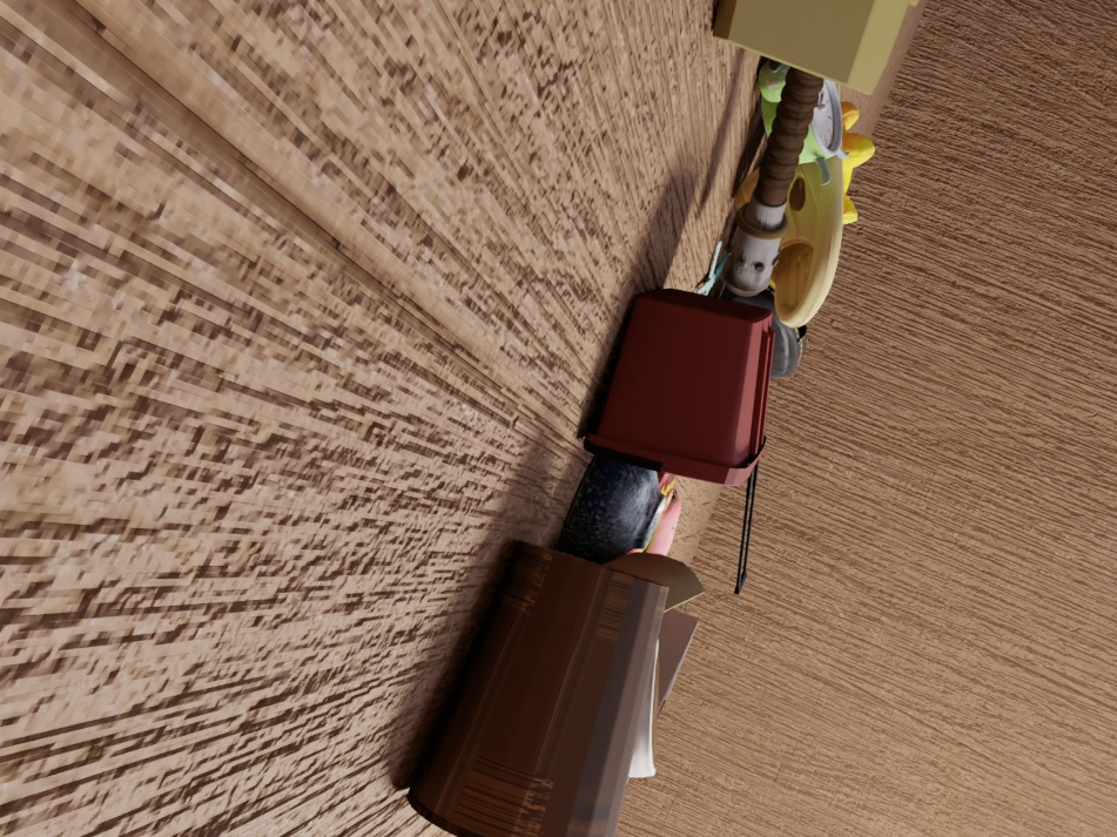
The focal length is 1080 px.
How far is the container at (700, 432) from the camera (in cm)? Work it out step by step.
Edges: (773, 329), (736, 589)
Real size across the line of sight ≈ 19.1 cm
Apparent size = √((773 − 736)² + (589 − 329)²) = 263 px
Depth = focal length × real size / apparent size = 1080 × 19.1 / 263 = 78.4 cm
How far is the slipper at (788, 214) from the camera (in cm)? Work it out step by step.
Edges: (825, 78), (775, 331)
Real size across the line of sight ≈ 23.1 cm
Apparent size = √((825 − 775)² + (331 − 78)²) = 258 px
Depth = focal length × real size / apparent size = 1080 × 23.1 / 258 = 96.7 cm
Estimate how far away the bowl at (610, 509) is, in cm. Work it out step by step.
Edges: (633, 463), (592, 561)
Real size across the line of sight ≈ 8.6 cm
Apparent size = √((633 − 592)² + (561 − 463)²) = 106 px
Depth = focal length × real size / apparent size = 1080 × 8.6 / 106 = 87.6 cm
